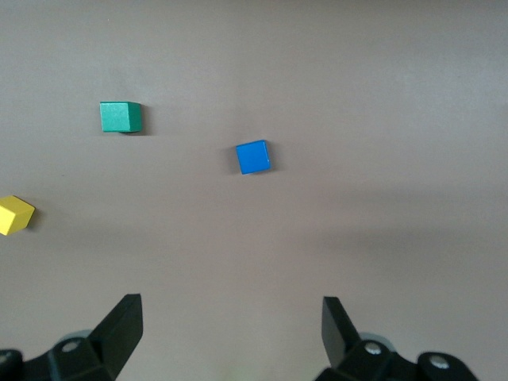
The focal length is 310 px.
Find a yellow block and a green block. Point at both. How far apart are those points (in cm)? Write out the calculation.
Yellow block: at (13, 214), depth ≈ 55.1 cm
Green block: at (121, 117), depth ≈ 50.3 cm
Difference across the image ≈ 27.1 cm
Depth difference = 55.1 - 50.3 = 4.8 cm
Straight-line distance = √(difference across the image² + depth difference²) = √(27.1² + 4.8²) = 27.5 cm
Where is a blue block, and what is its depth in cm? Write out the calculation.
Pixel: (252, 155)
Edge pixels: (237, 160), (269, 154)
Span in the image = √((269 - 237)² + (160 - 154)²) = 33 px
Physical span ≈ 5.5 cm
Distance = focal length × physical span / span in the image = 310 × 5.5 / 33 = 51.7 cm
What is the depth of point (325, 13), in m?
0.512
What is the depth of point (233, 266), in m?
0.610
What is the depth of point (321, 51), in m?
0.524
